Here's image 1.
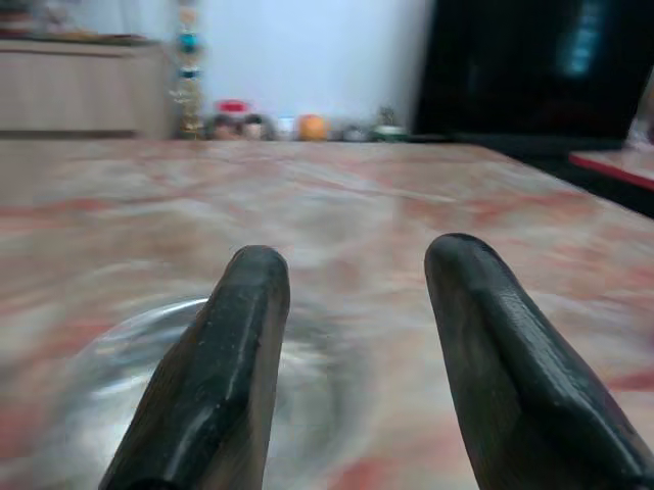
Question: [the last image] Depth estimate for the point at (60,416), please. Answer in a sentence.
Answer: I'd estimate 19.0 centimeters.

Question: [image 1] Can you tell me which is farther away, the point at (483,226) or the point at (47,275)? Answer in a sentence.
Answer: My answer is the point at (483,226).

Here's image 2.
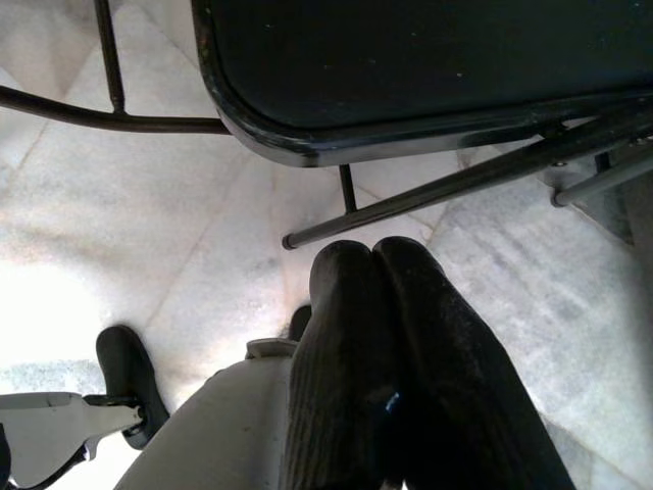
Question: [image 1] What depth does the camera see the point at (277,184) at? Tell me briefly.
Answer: 61.8 centimeters, roughly.

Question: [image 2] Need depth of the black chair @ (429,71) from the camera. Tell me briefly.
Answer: Close to 22.4 centimeters.

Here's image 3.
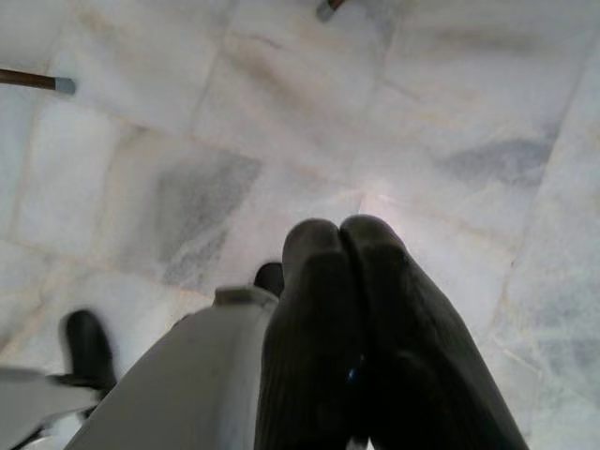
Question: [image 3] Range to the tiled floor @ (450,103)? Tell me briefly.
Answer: Estimated at 65.1 centimeters.

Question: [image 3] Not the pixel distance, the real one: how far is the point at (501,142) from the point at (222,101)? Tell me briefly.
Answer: Best guess: 48.3 centimeters.

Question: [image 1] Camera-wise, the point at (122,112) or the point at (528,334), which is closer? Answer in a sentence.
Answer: I'd say the point at (528,334).

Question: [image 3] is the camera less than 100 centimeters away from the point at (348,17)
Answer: Yes

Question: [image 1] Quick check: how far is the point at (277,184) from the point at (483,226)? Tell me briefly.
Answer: Estimated: 30.0 centimeters.

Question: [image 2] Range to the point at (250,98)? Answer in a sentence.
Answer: I'd say 22.4 centimeters.

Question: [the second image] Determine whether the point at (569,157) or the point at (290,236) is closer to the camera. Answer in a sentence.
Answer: The point at (569,157) is nearer the lens.

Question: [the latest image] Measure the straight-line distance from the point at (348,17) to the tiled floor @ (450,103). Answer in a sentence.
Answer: My estimate is 22.7 centimeters.

